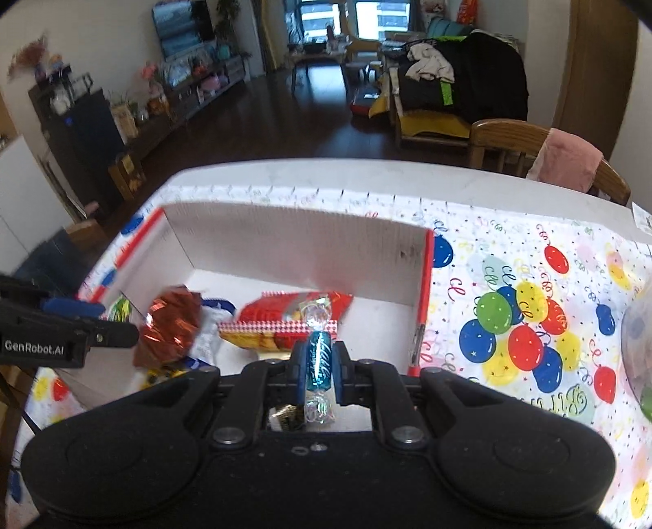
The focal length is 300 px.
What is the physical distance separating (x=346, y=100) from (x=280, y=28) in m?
2.310

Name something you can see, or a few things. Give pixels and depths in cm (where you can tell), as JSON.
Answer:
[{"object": "blue twist-wrapped candy", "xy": [319, 360], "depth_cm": 13.1}, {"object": "pink cloth", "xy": [570, 160]}]

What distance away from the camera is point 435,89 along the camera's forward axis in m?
1.373

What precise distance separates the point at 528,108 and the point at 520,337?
1.993m

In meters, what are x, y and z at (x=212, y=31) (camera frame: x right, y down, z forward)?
(-1.461, -3.311, 2.888)

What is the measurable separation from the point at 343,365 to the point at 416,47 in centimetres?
197.2

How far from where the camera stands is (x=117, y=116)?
1.782 metres

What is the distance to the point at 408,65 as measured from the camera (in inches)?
54.39

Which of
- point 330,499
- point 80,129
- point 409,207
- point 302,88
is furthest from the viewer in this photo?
point 302,88

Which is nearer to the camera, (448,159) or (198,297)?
(198,297)

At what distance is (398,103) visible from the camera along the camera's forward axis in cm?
154.4

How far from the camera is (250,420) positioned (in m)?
0.062

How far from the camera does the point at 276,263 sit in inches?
12.50

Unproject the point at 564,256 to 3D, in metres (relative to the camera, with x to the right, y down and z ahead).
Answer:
(0.334, -0.029, 0.316)

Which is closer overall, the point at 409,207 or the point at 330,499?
the point at 330,499

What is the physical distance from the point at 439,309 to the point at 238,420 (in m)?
0.278

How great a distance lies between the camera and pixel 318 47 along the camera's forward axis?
2.497 meters

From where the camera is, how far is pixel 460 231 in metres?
0.365
